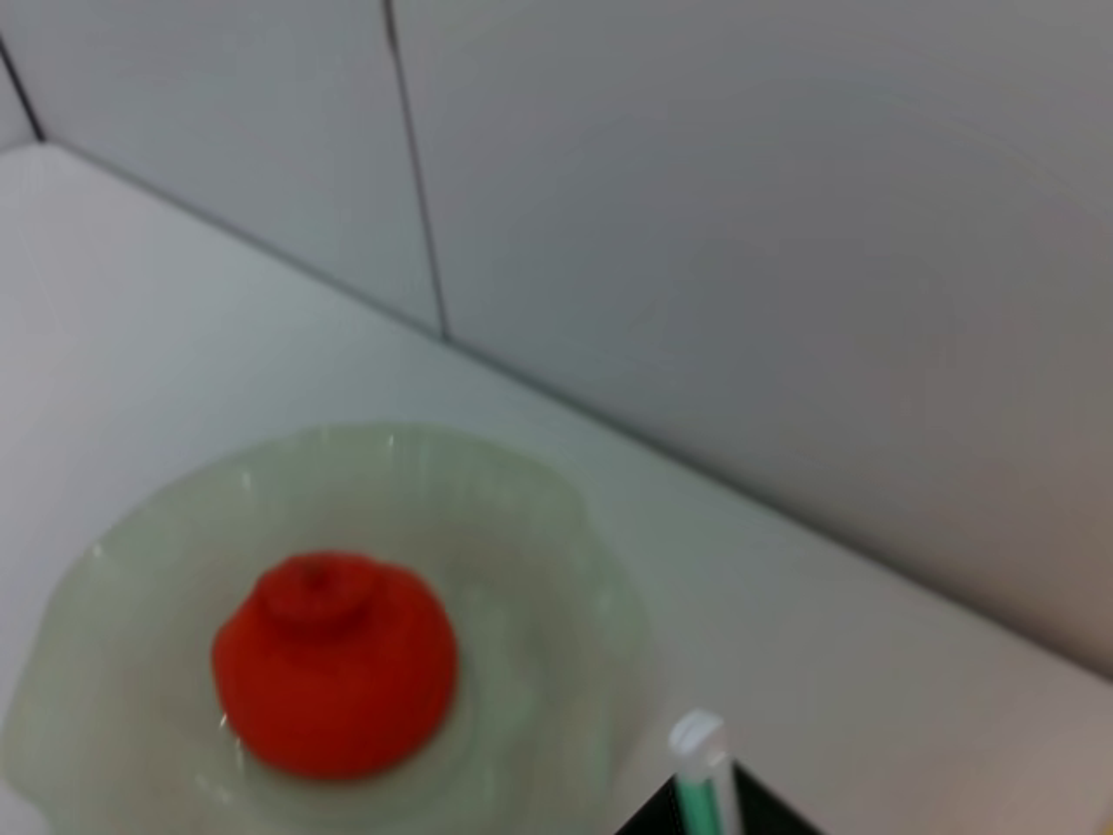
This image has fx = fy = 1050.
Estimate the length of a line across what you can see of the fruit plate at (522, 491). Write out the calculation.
True size ≈ 21.6 cm
Opposite edges: (40, 629), (646, 629)
Size in the image = 646 − 40 = 606 px
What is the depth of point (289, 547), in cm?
43.5
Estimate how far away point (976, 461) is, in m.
0.388
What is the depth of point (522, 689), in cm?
40.5
